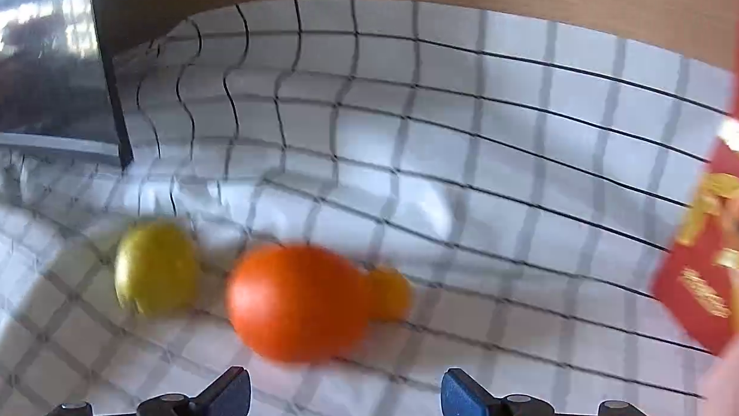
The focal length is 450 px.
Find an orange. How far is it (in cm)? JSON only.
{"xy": [297, 301], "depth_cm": 22.4}
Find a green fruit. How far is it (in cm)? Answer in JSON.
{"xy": [157, 268], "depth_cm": 27.0}
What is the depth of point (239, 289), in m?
0.232
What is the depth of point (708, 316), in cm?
22.5
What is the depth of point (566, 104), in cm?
26.6
